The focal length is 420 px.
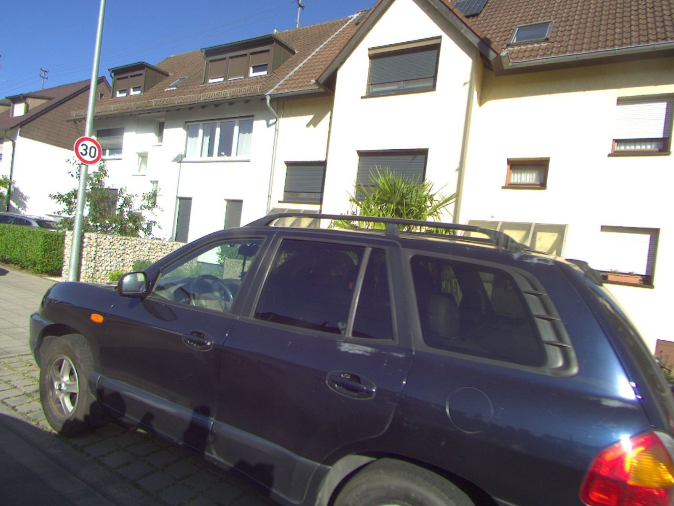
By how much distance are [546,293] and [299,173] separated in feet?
41.9

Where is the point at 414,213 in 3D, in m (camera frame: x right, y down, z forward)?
(1.32, -0.66, 7.22)

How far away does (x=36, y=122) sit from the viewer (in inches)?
965

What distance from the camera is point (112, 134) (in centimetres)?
1912

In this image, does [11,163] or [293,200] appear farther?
[11,163]

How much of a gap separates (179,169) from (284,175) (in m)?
5.26

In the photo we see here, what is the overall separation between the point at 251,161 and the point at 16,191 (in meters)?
18.5

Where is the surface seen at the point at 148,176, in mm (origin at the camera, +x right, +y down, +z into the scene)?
(-8148, -3188, 17731)

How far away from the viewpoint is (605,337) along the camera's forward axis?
1481 millimetres

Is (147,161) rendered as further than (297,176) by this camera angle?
Yes

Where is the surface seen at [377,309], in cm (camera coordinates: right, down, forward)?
(33, 44, 341)

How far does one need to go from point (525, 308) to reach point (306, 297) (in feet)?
3.38

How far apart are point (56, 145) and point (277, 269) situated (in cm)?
2984

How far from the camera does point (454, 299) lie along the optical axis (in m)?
1.92

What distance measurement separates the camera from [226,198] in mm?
15301

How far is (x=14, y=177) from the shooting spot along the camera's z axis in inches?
939

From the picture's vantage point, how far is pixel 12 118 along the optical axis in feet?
84.9

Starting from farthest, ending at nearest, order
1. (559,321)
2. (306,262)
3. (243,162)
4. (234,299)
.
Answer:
1. (243,162)
2. (234,299)
3. (306,262)
4. (559,321)

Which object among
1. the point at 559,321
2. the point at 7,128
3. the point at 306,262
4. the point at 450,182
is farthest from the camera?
the point at 7,128

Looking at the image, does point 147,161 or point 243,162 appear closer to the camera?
point 243,162

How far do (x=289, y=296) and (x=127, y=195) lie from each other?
14959mm

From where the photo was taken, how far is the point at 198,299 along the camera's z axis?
2818 millimetres

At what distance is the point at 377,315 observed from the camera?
3.43m
